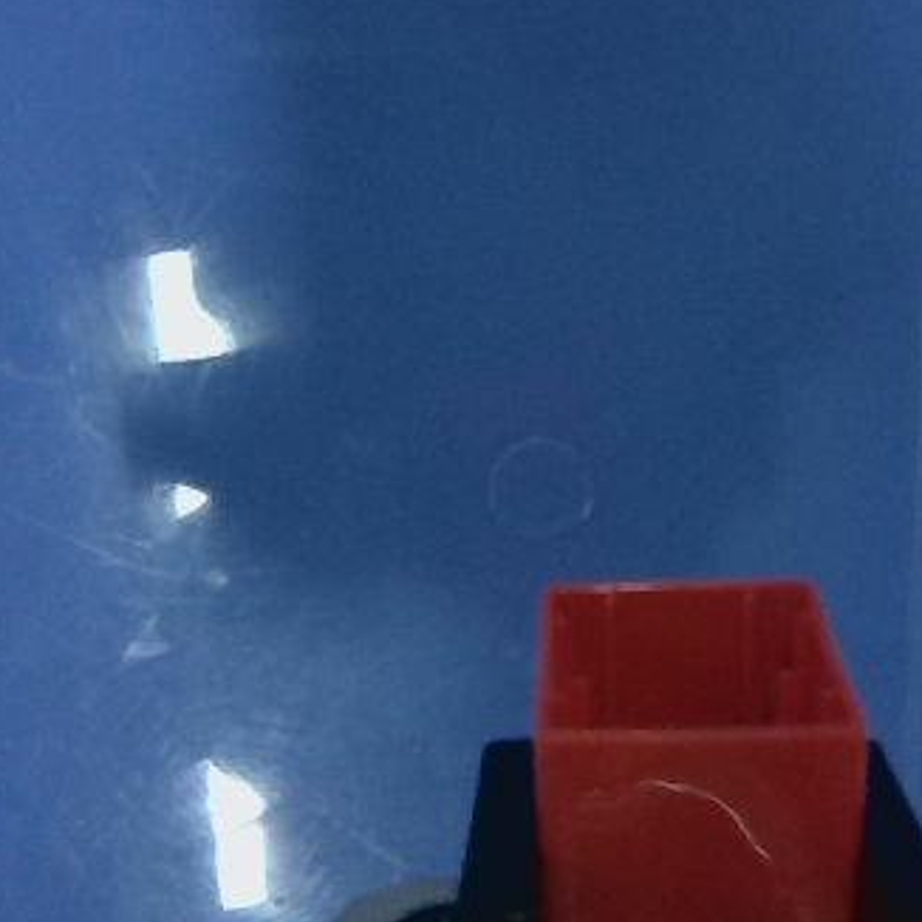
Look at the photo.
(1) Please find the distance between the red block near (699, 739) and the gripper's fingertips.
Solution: 5.0 centimeters
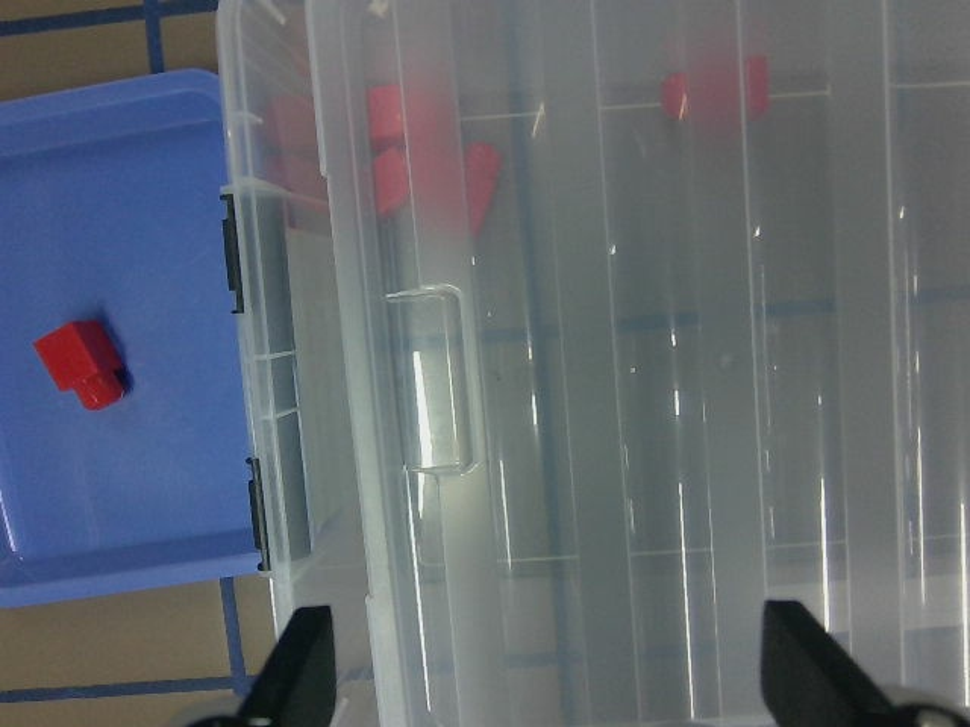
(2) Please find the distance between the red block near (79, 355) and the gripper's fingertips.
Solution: 41.6 centimeters
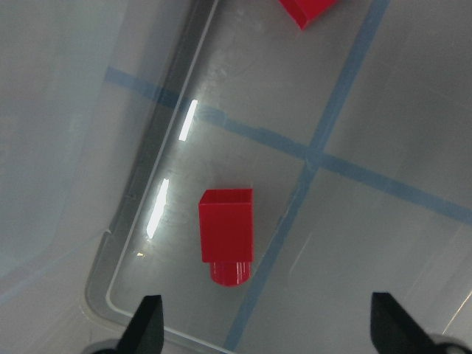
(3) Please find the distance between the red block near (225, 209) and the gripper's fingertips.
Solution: 5.5 centimeters
